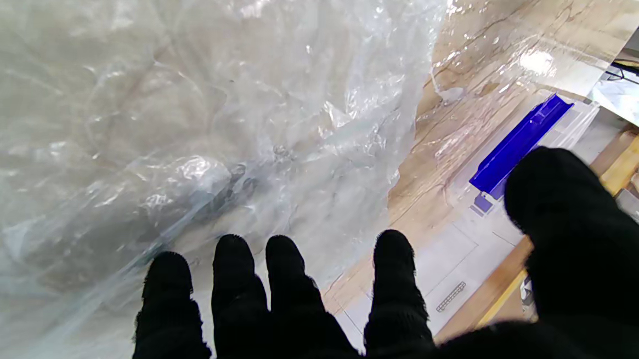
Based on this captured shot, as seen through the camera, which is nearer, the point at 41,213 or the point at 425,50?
the point at 41,213

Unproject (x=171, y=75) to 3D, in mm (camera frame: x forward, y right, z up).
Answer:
(101, -52, 36)

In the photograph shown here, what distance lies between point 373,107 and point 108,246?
0.137 m

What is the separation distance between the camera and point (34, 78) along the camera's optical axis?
7.7cm

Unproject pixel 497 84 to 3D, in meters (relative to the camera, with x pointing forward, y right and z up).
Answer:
(0.302, 0.177, 0.095)

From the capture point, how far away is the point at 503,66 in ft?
0.933

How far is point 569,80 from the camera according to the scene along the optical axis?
1.630ft

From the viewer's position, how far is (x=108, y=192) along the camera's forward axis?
3.88 inches

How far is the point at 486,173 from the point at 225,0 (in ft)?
1.232

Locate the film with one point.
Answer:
(176,112)

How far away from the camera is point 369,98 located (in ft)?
0.515

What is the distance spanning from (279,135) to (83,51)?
7.3 centimetres

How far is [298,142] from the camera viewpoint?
0.142 metres

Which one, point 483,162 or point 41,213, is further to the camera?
point 483,162

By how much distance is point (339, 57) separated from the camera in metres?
0.129

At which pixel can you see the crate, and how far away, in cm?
[517, 140], 39.0 cm

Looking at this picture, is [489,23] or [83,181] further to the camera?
[489,23]

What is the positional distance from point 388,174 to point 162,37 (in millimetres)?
164

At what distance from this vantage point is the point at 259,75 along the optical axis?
0.360ft
